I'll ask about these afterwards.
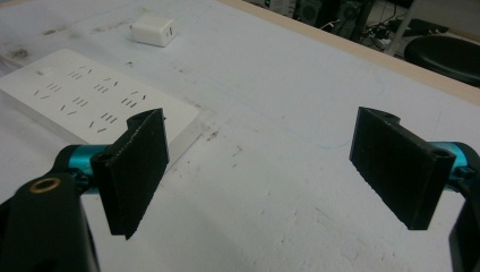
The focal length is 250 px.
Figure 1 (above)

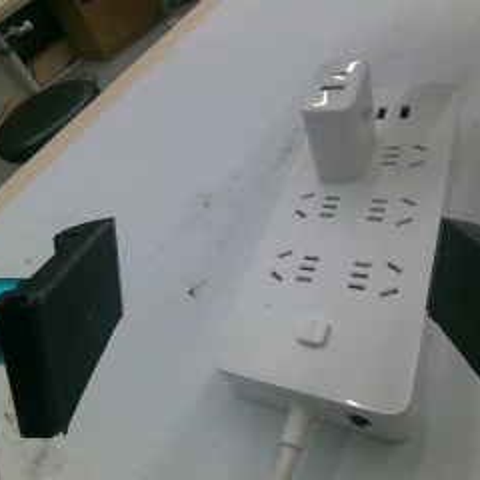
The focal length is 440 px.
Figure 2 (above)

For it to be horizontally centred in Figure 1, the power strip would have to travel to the right.
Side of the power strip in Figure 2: right.
